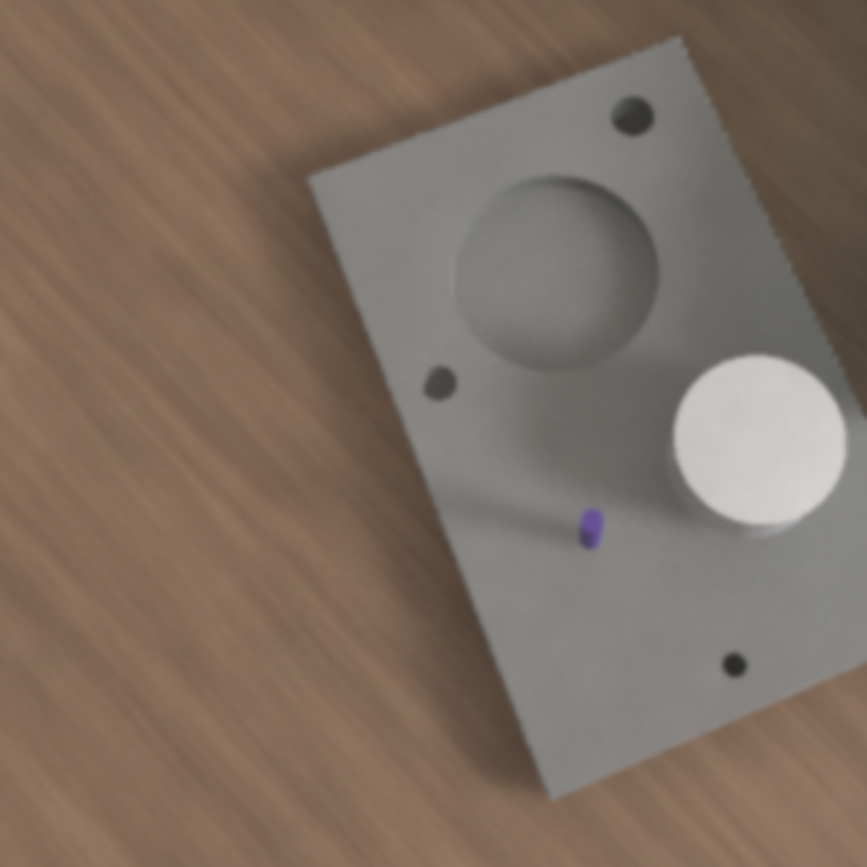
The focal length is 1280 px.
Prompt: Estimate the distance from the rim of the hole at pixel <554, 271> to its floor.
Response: around 0.7 cm

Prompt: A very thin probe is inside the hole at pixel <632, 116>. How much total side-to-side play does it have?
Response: around 1.0 cm

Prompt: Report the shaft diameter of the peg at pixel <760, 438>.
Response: around 3.2 cm

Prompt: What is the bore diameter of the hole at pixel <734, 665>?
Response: around 0.5 cm

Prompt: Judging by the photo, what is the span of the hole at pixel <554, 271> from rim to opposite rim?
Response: around 4.4 cm

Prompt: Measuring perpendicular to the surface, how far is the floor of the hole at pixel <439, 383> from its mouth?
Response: around 0.5 cm

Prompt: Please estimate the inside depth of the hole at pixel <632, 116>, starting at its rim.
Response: around 0.9 cm

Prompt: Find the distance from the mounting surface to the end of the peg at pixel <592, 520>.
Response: around 2.6 cm

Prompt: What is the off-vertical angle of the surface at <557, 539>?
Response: around 90°

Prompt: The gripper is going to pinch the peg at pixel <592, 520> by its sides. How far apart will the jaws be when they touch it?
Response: around 0.4 cm

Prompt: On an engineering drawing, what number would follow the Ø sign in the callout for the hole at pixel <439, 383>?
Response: around 0.8 cm

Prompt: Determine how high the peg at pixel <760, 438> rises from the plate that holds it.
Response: around 2.0 cm

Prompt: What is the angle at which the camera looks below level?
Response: around 77°

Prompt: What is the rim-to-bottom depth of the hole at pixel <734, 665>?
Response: around 0.6 cm

